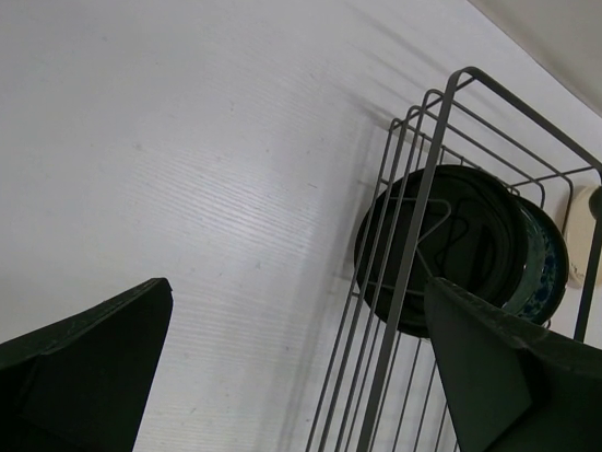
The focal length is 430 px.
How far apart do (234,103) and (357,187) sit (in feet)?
0.460

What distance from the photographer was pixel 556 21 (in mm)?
497

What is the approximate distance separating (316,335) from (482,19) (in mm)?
412

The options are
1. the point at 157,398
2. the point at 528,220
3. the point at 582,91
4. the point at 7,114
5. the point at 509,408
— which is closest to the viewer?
the point at 509,408

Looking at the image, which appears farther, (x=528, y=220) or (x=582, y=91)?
(x=582, y=91)

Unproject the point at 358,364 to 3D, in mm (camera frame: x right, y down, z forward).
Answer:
(47, 113, 343)

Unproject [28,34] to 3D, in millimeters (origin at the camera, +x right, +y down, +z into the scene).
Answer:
(-178, -125, 285)

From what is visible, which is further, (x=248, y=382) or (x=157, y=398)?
(x=248, y=382)

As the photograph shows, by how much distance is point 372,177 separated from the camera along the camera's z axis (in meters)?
0.423

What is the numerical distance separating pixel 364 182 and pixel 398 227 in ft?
0.218

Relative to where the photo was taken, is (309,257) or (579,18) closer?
(309,257)

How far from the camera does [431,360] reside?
1.533 ft

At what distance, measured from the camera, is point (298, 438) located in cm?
38.5

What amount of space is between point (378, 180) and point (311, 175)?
0.218 feet

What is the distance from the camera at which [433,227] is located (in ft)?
1.182

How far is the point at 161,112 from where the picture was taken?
1.068 ft

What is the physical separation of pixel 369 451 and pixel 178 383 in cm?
21.6

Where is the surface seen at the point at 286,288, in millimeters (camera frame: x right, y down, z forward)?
(-12, 55, 377)

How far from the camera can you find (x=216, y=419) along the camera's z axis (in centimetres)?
34.7

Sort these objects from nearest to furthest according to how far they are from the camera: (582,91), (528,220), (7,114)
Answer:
(7,114)
(528,220)
(582,91)

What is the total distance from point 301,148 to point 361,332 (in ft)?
0.612

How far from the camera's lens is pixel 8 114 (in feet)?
0.917

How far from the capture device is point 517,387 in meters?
0.078
